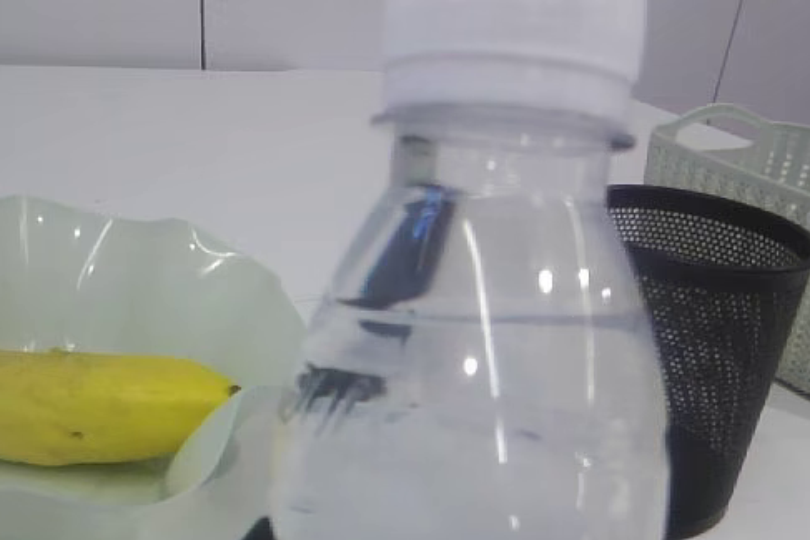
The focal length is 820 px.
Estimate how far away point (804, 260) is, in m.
0.274
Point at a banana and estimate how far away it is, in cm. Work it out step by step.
Pixel: (39, 407)
Opposite edges: (60, 464), (73, 352)
Size in the image = √((73 - 60)² + (464 - 352)²) = 113 px
True size ≈ 3.7 cm
Depth = focal length × true size / size in the image = 820 × 3.7 / 113 = 26.8 cm
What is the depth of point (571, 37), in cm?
8.2
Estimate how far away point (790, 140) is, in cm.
53.7
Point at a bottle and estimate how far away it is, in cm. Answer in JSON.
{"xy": [468, 502], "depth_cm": 8.2}
